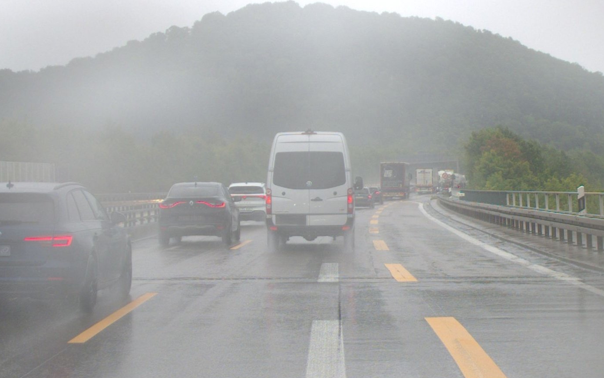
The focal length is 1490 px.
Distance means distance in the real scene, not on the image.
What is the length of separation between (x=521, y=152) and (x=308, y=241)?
1099 centimetres

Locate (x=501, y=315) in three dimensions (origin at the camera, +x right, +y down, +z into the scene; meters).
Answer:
(2.91, 1.83, 21.69)

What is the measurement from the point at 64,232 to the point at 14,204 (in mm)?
568

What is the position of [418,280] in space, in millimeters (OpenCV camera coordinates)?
(1686, 1309, 21425)

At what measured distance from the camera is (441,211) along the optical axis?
22027 mm

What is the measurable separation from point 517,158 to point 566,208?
1.01m

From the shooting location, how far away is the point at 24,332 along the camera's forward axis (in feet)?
48.2

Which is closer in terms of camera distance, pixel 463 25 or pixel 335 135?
pixel 463 25

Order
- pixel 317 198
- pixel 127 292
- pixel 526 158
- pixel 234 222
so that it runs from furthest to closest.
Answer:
pixel 234 222 > pixel 317 198 > pixel 526 158 > pixel 127 292

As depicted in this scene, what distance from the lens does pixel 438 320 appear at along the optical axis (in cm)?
1503

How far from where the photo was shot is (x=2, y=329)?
14762mm

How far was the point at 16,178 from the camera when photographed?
14753 mm

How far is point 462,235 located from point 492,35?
2.96 m

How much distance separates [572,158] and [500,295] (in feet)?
7.38

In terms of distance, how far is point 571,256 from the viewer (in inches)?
854

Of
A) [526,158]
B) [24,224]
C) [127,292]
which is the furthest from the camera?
[526,158]

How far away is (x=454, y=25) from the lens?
21.9 meters

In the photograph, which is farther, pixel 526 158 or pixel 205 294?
pixel 205 294

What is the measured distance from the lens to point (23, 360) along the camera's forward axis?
12.1 metres

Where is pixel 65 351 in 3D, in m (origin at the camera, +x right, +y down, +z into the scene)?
(-2.35, 1.60, 14.82)

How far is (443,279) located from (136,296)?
20.8 feet

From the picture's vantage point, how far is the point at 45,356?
14.7 meters

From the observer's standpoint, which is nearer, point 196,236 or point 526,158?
point 526,158
